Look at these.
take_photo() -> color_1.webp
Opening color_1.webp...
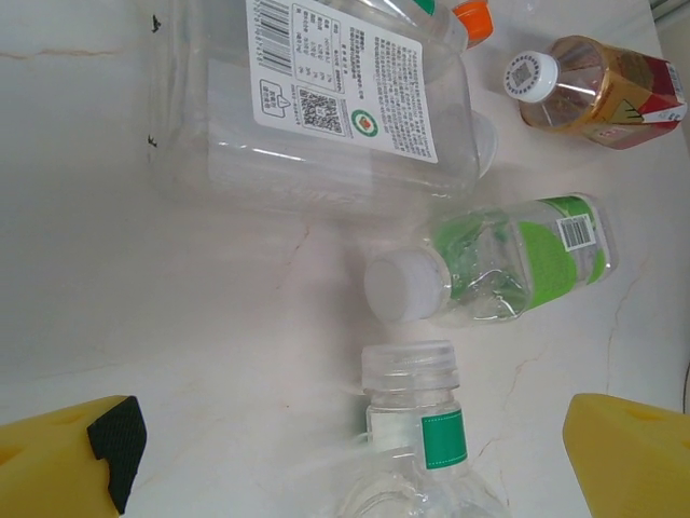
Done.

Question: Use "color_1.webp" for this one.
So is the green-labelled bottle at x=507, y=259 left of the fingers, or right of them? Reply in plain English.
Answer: Confirmed: right.

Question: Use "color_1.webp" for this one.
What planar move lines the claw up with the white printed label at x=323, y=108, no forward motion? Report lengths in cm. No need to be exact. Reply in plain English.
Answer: You'd go 1cm to the left and 5cm up.

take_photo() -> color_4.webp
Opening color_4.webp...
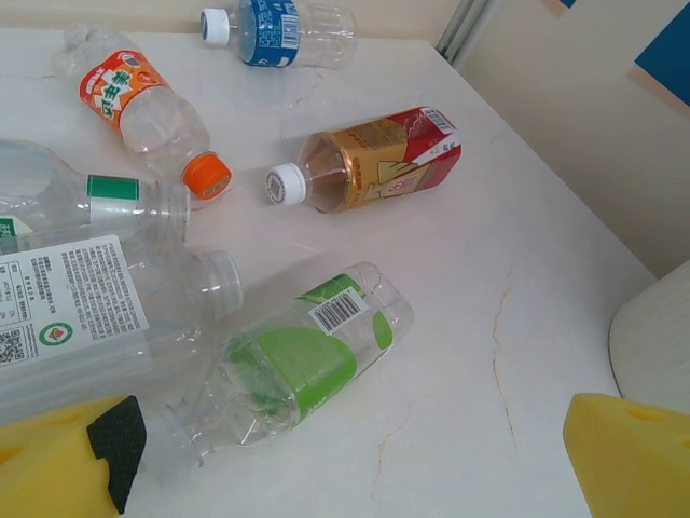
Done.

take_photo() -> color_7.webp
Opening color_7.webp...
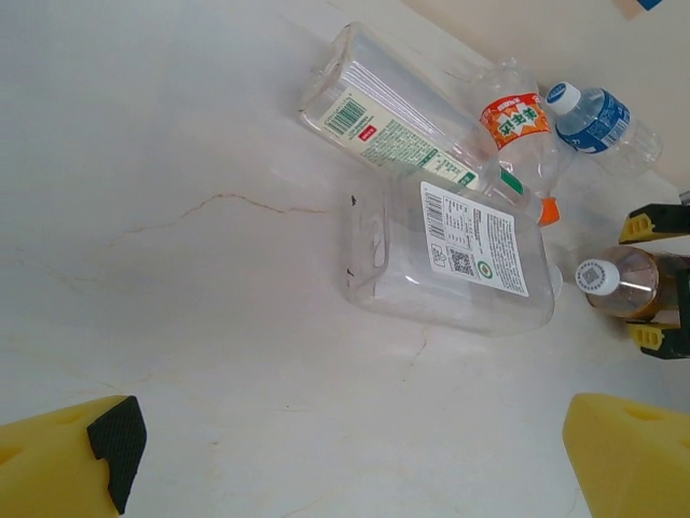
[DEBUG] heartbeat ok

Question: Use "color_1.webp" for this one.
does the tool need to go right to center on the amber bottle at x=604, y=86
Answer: Yes.

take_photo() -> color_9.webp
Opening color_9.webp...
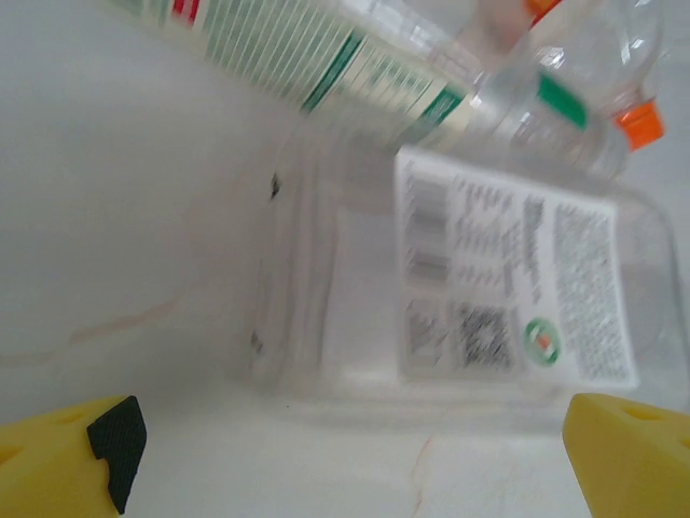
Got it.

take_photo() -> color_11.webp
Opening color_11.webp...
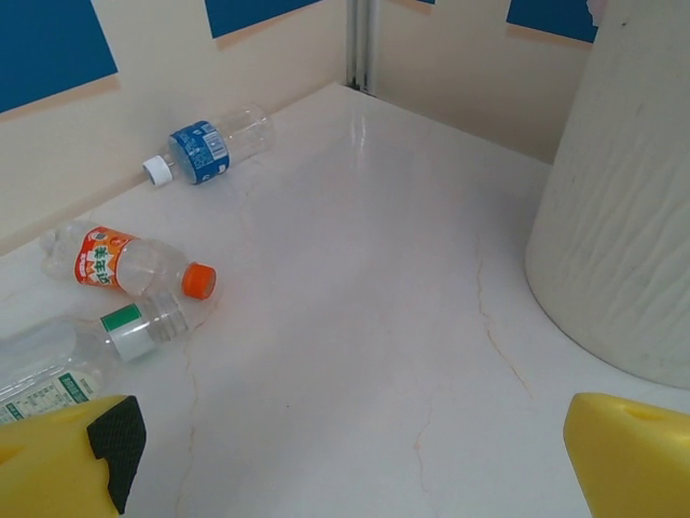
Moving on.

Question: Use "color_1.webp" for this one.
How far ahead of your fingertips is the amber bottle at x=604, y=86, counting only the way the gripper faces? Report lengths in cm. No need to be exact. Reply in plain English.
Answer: 23cm more.

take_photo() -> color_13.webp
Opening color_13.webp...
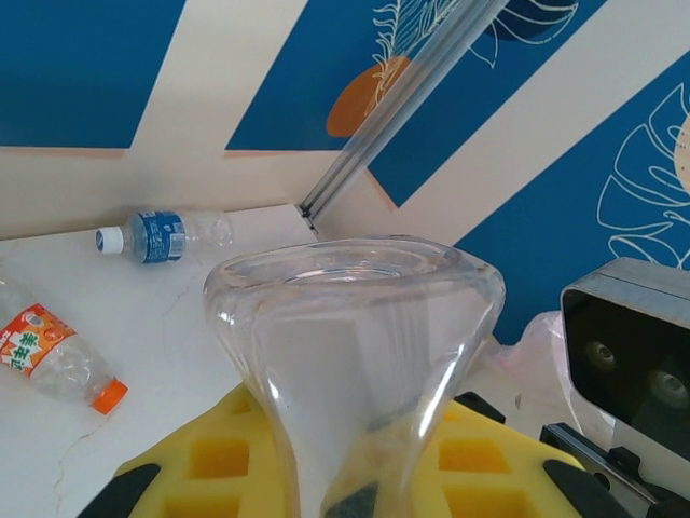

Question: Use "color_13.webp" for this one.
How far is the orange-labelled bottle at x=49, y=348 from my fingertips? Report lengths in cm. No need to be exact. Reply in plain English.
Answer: That's about 37cm.

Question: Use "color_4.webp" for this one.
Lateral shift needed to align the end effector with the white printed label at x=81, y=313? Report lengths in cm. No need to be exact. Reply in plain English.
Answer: Should be 13cm to the left.

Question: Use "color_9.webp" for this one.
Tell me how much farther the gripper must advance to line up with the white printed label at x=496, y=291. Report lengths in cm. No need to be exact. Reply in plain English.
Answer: Approximately 3cm.

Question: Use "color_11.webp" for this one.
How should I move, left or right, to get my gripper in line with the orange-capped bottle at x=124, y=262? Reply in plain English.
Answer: Left, I think.

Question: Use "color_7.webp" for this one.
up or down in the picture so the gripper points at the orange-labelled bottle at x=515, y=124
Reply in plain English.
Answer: Go up.

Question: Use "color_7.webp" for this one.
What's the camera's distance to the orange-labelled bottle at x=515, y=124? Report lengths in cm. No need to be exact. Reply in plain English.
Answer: It's 36cm away.

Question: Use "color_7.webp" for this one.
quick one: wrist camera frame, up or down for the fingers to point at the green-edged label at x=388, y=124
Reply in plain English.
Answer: Move the hand up.

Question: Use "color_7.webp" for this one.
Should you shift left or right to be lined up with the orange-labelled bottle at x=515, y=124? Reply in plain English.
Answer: From what I can see, right.

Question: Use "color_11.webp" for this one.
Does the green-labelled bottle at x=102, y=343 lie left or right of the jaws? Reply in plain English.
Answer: Hmm, left.

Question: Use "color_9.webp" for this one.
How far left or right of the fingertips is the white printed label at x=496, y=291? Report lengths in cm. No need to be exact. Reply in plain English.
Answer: Close to 4cm to the right.

